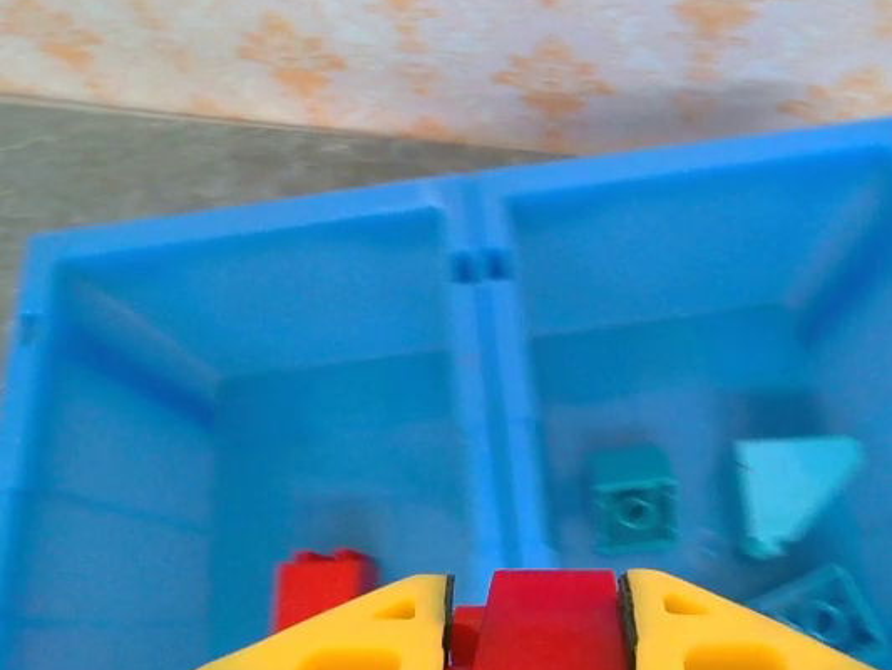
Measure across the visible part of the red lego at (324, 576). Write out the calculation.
Physical span ≈ 3.6 cm
Edge pixels: (277, 597), (367, 557)
Span in the image = √((367 - 277)² + (597 - 557)²) = 98 px
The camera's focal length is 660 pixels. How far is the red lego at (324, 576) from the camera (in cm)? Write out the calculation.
Depth = focal length · physical span / span in the image = 660 · 3.6 / 98 = 24.2 cm
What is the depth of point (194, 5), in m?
0.328
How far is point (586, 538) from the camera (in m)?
0.283
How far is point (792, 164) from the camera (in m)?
0.224
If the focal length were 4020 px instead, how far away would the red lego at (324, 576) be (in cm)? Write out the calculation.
Depth = focal length · physical span / span in the image = 4020 · 3.6 / 98 = 147.7 cm
